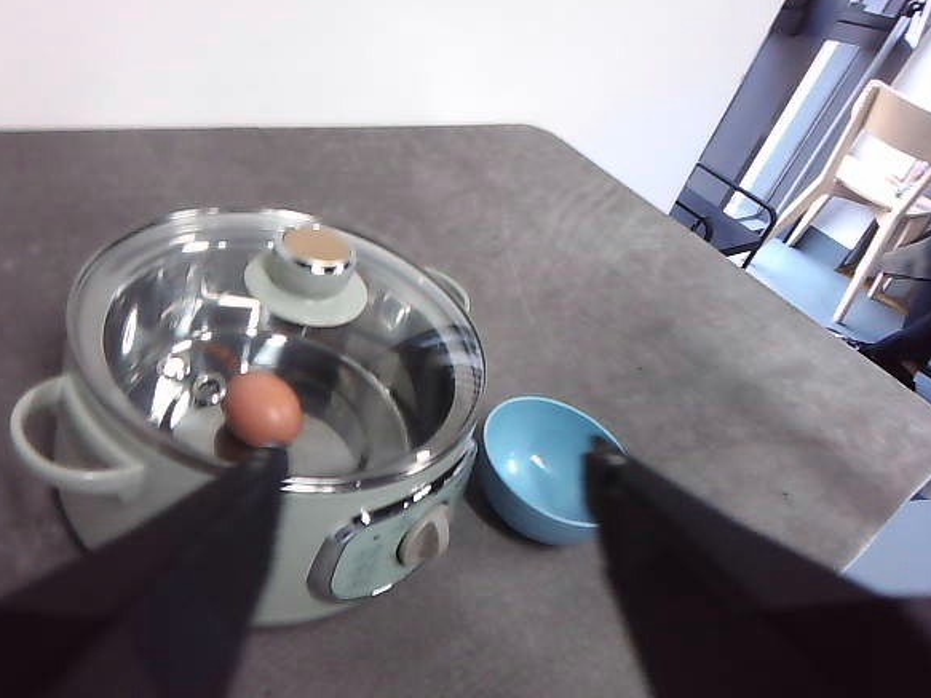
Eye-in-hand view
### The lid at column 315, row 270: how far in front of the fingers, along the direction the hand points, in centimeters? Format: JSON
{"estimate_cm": 26.1}

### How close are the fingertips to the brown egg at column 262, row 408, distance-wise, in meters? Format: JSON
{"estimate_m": 0.355}

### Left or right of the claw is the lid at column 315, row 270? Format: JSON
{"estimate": "left"}

